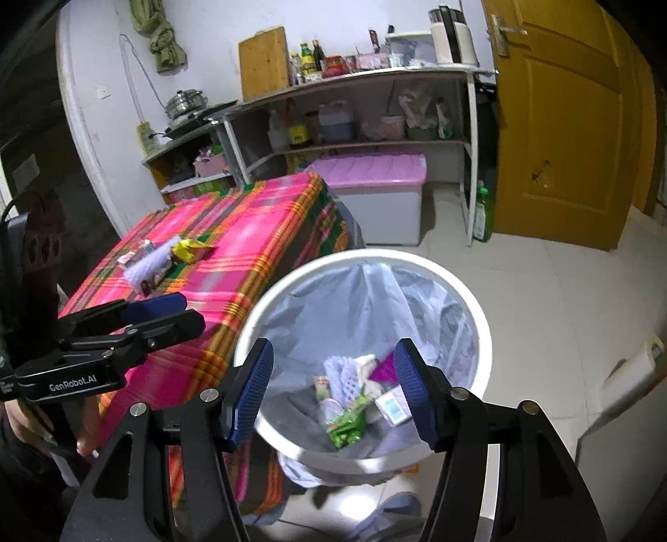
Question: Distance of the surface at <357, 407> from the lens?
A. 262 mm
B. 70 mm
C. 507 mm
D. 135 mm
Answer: A.

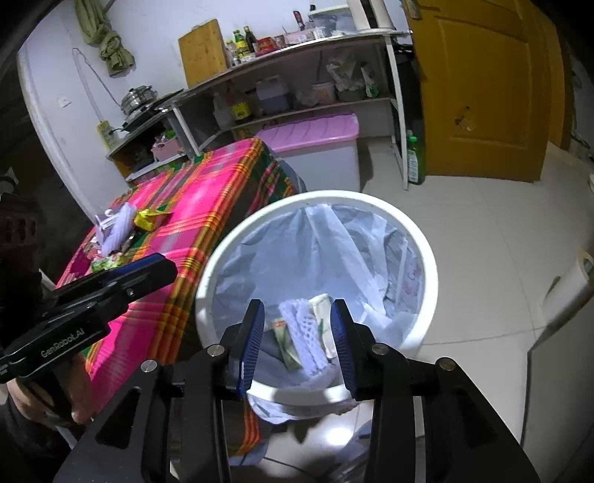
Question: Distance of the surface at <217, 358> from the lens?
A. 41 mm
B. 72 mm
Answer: B.

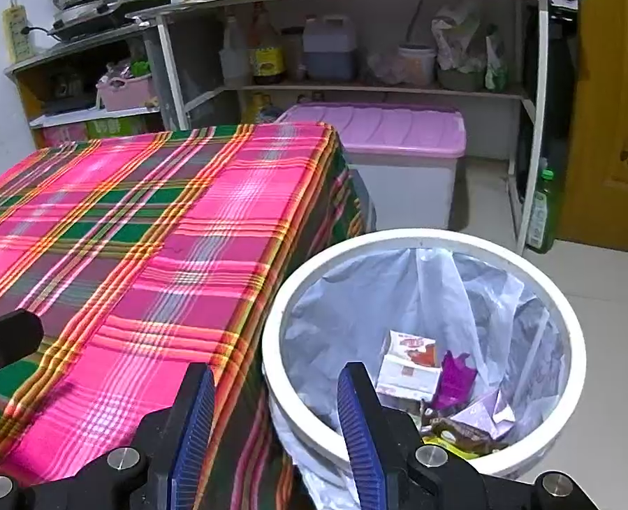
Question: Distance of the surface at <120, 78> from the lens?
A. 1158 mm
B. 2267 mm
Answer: A.

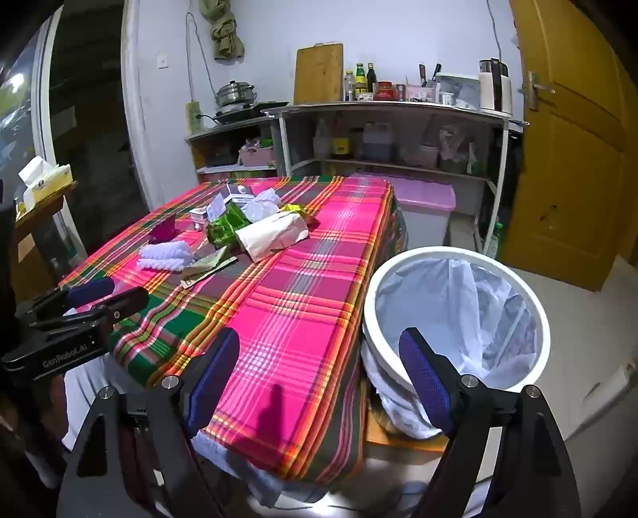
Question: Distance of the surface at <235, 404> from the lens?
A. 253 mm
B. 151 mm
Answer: B.

